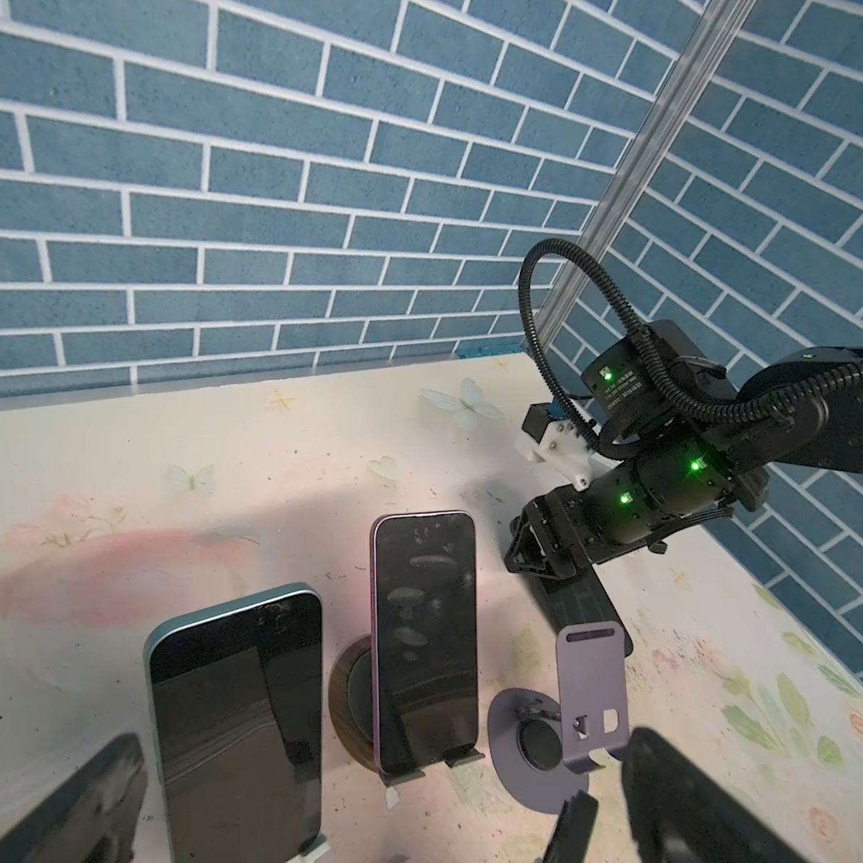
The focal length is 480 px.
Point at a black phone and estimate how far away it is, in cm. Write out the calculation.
Position in the image: (424, 669)
Edge pixels: (421, 513), (426, 765)
Size in pixels = sqrt((426 - 421)**2 + (765 - 513)**2) = 252 px
True size ~ 14.5 cm
Distance = focal length * true size / size in pixels = 480 * 14.5 / 252 = 27.6 cm
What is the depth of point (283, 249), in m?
0.48
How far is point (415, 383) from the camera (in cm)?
63.7
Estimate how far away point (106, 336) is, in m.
0.45
